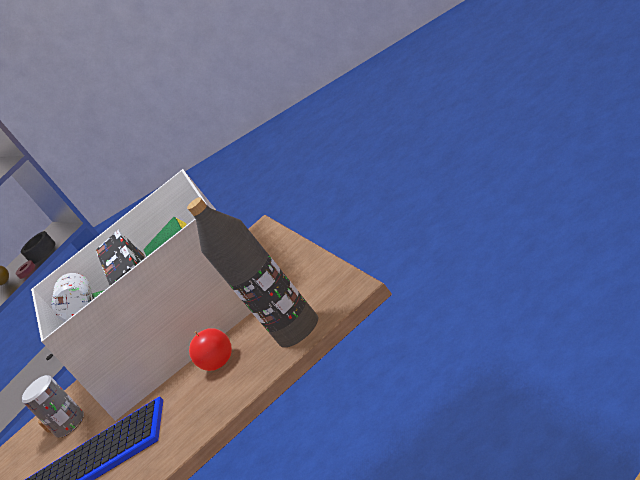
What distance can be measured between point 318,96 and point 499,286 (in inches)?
91.00

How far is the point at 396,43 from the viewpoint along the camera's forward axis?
5.79 meters

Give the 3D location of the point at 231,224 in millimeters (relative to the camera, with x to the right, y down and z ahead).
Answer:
(-152, -27, 2325)

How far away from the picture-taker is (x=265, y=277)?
2.35m

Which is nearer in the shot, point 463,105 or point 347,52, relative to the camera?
point 463,105

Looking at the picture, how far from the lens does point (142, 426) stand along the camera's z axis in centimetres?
248.3

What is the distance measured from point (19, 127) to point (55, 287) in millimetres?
3559

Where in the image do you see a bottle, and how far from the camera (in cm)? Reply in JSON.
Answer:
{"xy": [253, 275], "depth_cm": 234.2}

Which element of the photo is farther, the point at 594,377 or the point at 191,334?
the point at 594,377

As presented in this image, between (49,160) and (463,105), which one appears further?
(49,160)

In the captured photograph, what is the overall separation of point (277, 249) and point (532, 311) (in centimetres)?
101.8

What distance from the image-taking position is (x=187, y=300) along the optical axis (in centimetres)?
257.9

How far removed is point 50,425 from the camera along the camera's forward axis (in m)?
2.68

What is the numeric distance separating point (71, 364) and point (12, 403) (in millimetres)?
1922

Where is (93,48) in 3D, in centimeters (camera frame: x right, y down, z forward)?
(-98.7, -83.5, 590.4)

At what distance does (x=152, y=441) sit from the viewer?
95.93 inches

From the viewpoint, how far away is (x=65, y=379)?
16.825 feet

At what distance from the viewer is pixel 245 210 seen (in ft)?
17.56
